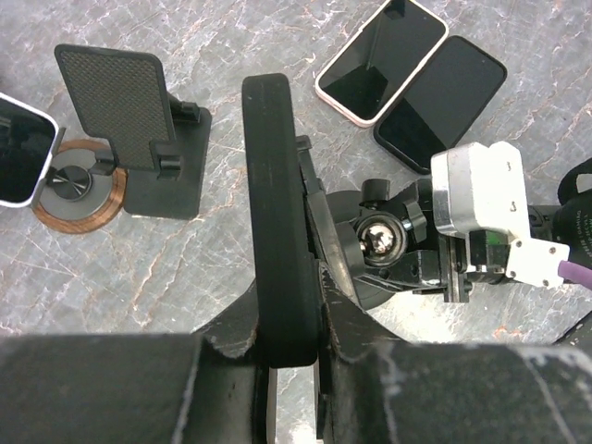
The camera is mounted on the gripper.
depth of the spot at <553, 294>
A: 18.2 cm
B: 5.0 cm
C: 34.7 cm
D: 9.5 cm
-> C
Which object lies further away from the lens, the spot at <148, 309> or the spot at <251, 142>?
A: the spot at <148, 309>
B: the spot at <251, 142>
-> A
How far is the spot at <251, 142> located from the spot at <277, 139>?
-> 0.6 cm
Compare the depth of the spot at <419, 140> and the spot at <370, 240>. Which is farther?
A: the spot at <419, 140>
B: the spot at <370, 240>
-> A
